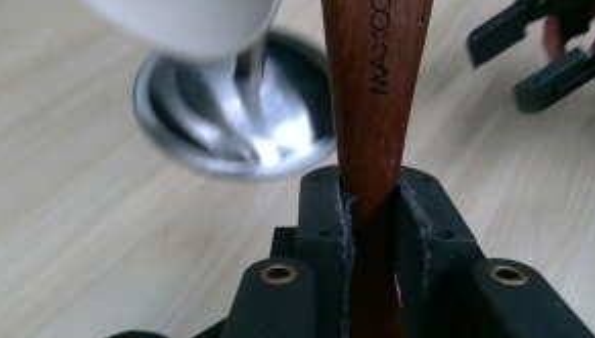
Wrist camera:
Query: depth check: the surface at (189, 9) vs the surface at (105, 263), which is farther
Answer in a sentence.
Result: Seen from the camera, of the surface at (189, 9) and the surface at (105, 263) the further one is the surface at (105, 263).
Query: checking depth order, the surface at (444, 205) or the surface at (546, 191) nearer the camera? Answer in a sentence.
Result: Of the surface at (546, 191) and the surface at (444, 205), the one nearer the lens is the surface at (444, 205).
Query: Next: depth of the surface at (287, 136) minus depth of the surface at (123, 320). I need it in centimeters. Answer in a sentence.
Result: The surface at (287, 136) sits deeper in the scene than the surface at (123, 320), by 7.4 cm.
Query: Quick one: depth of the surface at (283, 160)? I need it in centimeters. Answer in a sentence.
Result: The surface at (283, 160) has a depth from the camera of 27.8 cm.
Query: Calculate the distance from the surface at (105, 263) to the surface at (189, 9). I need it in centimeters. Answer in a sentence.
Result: Between the surface at (105, 263) and the surface at (189, 9), the distance is 13.4 cm.
